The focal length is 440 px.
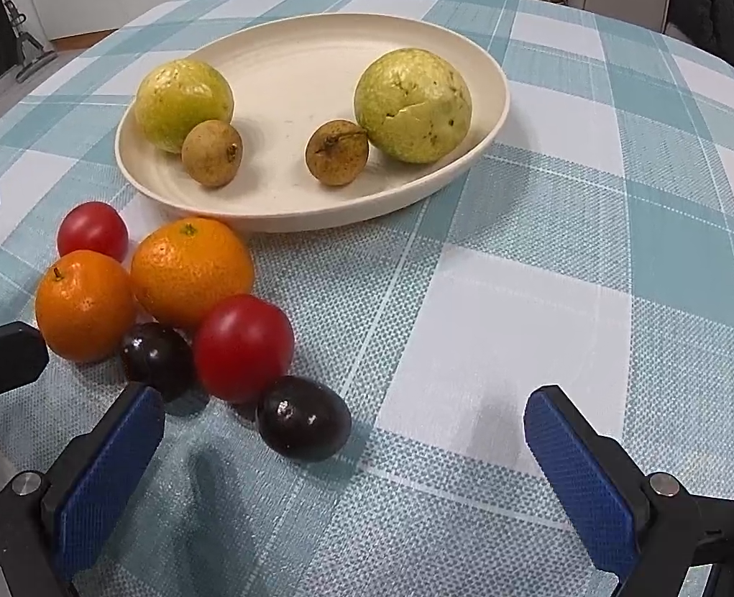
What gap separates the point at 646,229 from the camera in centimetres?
17.4

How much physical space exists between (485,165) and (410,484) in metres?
0.149

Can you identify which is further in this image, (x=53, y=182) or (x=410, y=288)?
(x=53, y=182)

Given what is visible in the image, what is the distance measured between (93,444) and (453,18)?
0.394m

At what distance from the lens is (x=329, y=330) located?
15.2 centimetres

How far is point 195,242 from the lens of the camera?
0.128 m

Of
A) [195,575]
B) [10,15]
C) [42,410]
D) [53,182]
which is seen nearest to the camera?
[195,575]

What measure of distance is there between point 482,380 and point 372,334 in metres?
0.040

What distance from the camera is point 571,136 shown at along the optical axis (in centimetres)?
21.5

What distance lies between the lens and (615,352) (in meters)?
0.141

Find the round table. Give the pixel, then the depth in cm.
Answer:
(575, 275), 16.1 cm

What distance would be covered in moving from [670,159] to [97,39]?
2.317m

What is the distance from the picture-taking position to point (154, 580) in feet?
0.333

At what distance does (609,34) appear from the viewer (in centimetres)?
31.6

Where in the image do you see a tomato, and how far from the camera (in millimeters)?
(242, 347), 115 millimeters

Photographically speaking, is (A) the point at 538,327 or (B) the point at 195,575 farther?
(A) the point at 538,327

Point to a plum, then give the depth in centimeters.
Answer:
(303, 417), 11.1 centimeters

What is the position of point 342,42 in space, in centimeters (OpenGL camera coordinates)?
(-1.5, 17.7, -26.7)

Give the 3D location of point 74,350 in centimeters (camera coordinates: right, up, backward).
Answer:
(-9.3, -1.8, -11.7)

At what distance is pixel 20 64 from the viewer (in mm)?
1595
